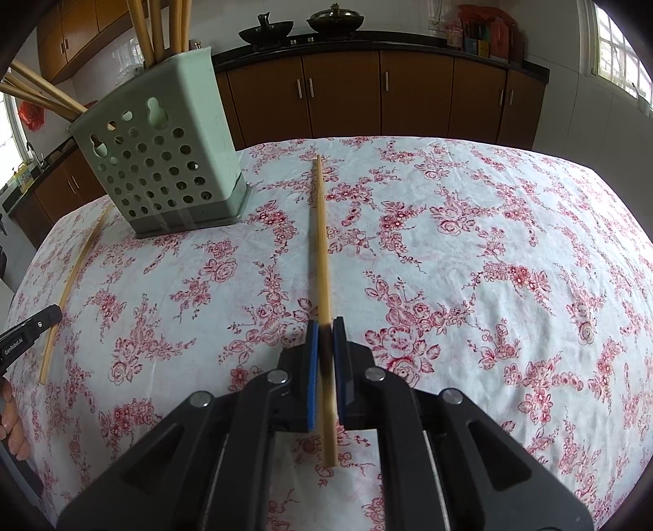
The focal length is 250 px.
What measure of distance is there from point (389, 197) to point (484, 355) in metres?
0.14

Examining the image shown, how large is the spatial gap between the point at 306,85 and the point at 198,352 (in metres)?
1.27

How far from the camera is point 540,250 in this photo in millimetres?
150

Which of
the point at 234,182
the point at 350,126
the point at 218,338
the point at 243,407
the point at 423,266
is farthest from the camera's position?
the point at 350,126

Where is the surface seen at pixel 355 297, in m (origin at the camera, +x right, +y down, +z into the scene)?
(0.017, 0.017, 0.143)

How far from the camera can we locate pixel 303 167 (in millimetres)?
246

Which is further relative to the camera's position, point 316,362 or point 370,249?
point 370,249

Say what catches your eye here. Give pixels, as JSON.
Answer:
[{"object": "loose chopstick", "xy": [71, 280]}]

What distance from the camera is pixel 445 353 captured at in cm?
11.5

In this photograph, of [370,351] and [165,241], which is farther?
[165,241]

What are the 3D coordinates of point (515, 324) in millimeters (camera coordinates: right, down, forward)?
(115, 35, 117)

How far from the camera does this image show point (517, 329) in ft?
0.38

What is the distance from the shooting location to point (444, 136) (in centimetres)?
120.2

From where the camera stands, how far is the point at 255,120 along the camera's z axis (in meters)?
1.11

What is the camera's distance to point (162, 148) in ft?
0.45

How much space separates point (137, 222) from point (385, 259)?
8.96 inches

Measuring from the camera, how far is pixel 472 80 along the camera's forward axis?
90.3 cm

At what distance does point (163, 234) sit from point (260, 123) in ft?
3.90
